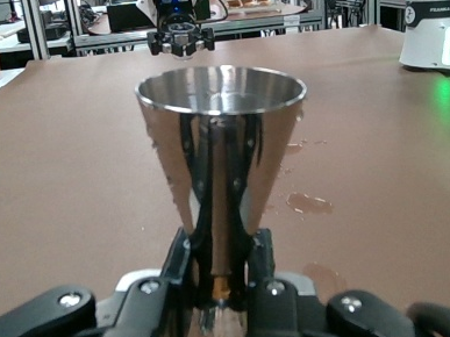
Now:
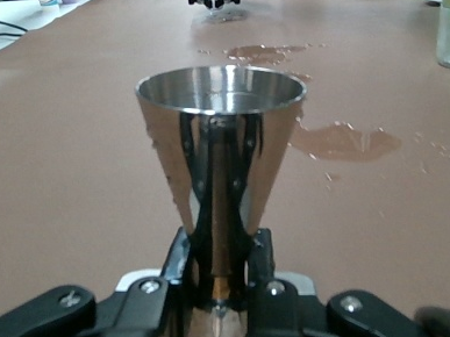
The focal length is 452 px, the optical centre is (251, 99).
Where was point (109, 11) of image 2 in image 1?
[41, 91]
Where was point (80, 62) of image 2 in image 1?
[8, 188]
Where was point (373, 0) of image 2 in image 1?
[345, 65]
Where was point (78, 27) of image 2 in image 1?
[2, 122]
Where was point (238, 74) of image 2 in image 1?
moved
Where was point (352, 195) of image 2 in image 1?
out of view
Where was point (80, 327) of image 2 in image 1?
on the gripper
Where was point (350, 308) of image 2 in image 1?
on the gripper
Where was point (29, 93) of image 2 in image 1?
out of view
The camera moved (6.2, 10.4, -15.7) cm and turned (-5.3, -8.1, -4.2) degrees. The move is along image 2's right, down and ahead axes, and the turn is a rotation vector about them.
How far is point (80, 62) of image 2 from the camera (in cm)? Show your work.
Same point in image 1: (8, 188)
Lens distortion: small
Corrected for the turn = (8, 188) rotated by (5.3, 8.1, 4.2) degrees = (83, 127)
Parallax in y = 127 − 62 = 65 px
Pixels from centre = 127 − 99 = 28 px
Depth = (focal length × move down − pixels from centre × move ahead) / parallax = (452 × 10.4 − 28 × (-15.7)) / 65 = (4700.8 − (-439.6)) / 65 = 5140.4 / 65 = 79.1 cm
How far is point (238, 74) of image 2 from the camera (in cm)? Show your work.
Same point in image 1: it moved, so can't triangulate
Depth by eye ≈ 13.3 cm
